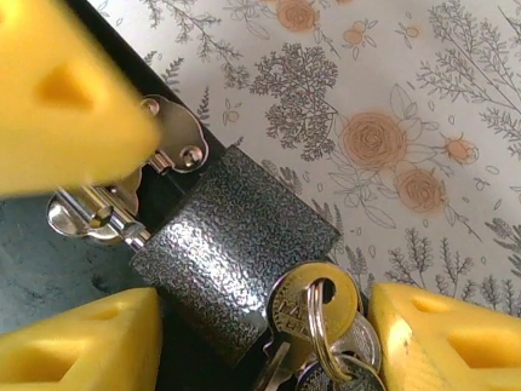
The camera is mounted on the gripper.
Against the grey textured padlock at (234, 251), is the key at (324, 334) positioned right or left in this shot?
right

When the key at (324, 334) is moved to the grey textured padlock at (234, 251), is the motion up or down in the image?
up

